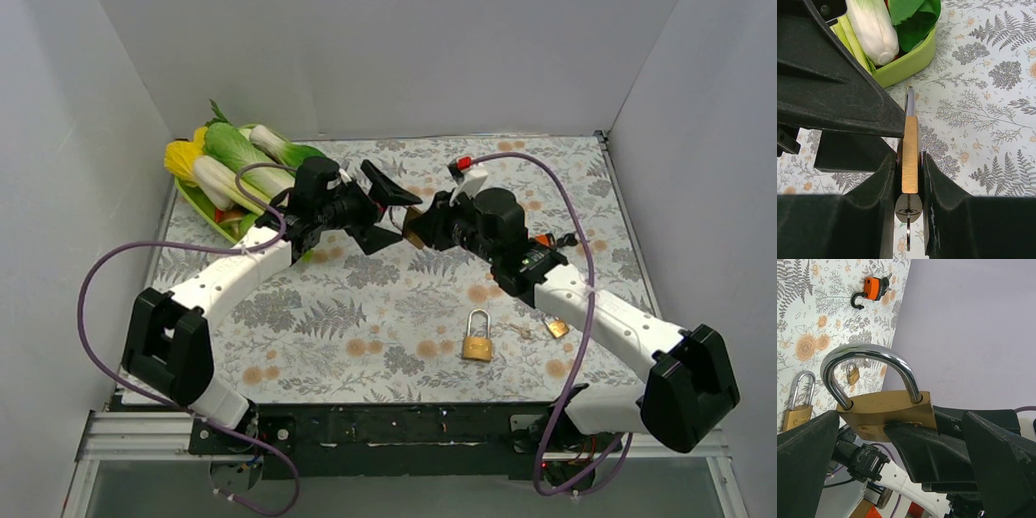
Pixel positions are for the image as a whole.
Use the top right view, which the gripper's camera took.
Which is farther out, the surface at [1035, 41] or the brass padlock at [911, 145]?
the surface at [1035, 41]

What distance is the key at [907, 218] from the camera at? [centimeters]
11.9 cm

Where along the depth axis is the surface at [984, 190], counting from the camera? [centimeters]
32.5 cm

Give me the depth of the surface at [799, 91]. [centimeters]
9.8 cm

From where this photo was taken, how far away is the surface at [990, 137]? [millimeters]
351 mm

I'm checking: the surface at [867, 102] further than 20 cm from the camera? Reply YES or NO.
NO

